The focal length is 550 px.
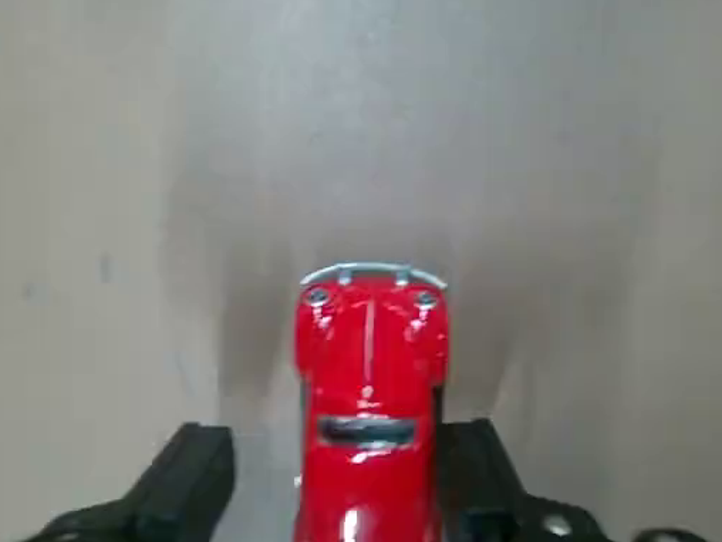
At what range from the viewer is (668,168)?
16.6 cm

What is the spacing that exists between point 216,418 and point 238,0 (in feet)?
0.44

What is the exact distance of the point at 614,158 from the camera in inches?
6.58

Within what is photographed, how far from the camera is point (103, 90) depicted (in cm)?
17.4

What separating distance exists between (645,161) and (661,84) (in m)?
0.02

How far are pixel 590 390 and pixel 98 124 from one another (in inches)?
7.08

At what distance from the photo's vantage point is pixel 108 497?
191 millimetres

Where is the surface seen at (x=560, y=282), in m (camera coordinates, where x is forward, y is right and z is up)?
(0.173, 0.063, -0.004)

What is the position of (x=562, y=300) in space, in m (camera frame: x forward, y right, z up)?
(0.173, 0.064, -0.010)

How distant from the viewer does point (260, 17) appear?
169mm

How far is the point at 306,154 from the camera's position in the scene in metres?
0.17

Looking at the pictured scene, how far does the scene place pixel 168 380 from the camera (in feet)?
0.61

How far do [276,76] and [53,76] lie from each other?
0.07 meters

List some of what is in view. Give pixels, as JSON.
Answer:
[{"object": "toy car", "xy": [370, 487]}]

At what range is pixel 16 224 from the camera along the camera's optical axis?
0.18 meters
